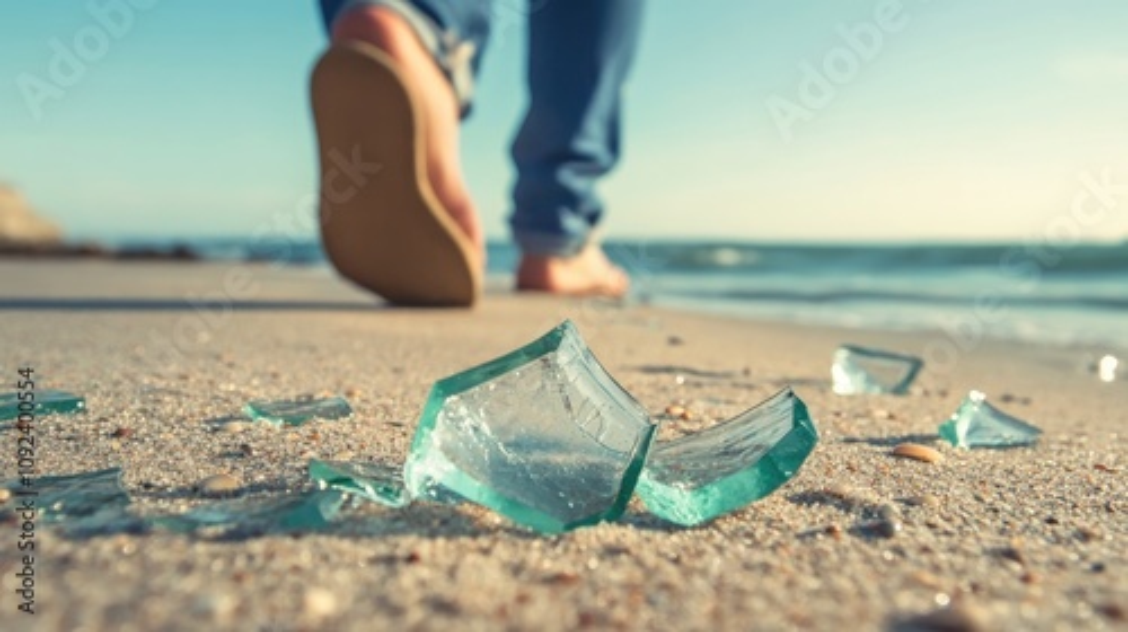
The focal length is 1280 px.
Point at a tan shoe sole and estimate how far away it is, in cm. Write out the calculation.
Location: (384, 186)
Endpoints: (335, 44), (425, 303)
Size in the image = √((425 - 335)² + (303 - 44)²) = 274 px
Physical size ≈ 25.0 cm
Depth = focal length × physical size / size in the image = 1280 × 25.0 / 274 = 116.8 cm
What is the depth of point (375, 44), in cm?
113.4
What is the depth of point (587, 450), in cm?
62.1
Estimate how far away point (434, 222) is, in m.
1.168
